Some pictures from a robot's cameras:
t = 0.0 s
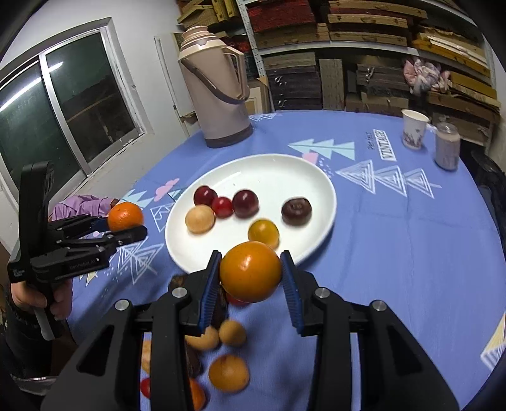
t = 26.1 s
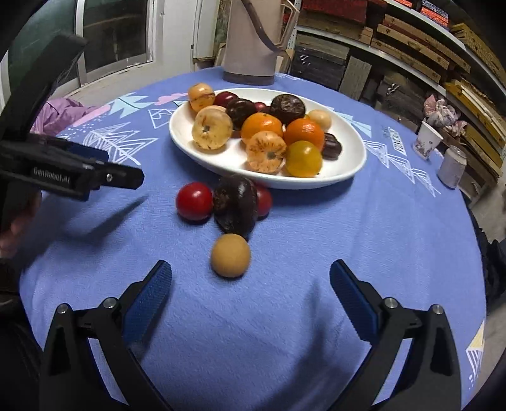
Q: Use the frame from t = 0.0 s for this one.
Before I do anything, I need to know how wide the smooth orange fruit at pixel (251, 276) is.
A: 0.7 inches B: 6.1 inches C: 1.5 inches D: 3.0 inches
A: C
